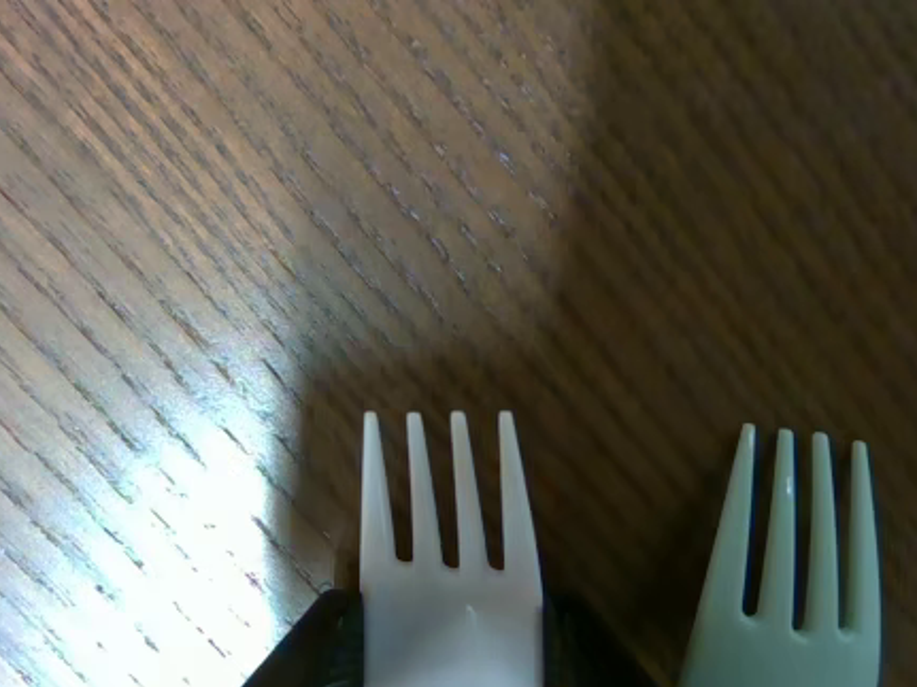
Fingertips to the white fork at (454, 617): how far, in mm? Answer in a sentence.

The distance separating the white fork at (454, 617) from the fingertips is 4 mm.

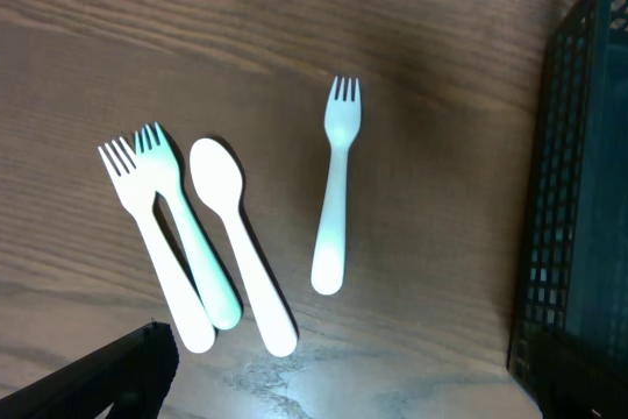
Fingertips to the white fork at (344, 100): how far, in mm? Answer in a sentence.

The distance separating the white fork at (344, 100) from the fingertips is 217 mm.

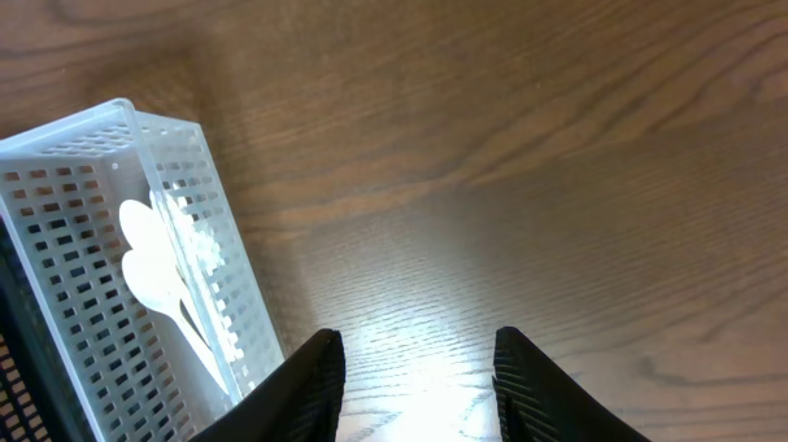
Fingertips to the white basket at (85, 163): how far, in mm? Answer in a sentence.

The distance separating the white basket from the fingertips is 386 mm.

